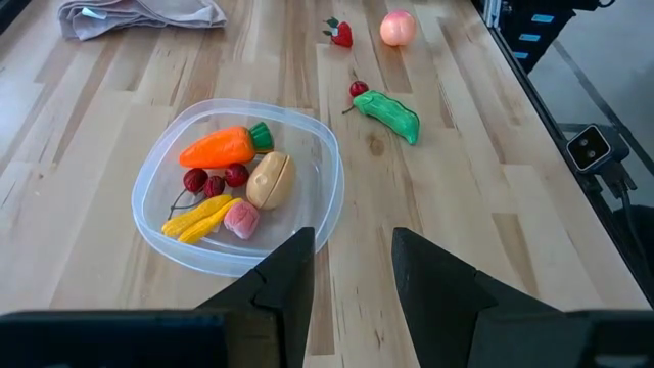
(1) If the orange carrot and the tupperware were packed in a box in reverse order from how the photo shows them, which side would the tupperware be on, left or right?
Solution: Left.
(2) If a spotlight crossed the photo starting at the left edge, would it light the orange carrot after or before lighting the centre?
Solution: Before.
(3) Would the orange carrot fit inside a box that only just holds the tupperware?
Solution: Yes.
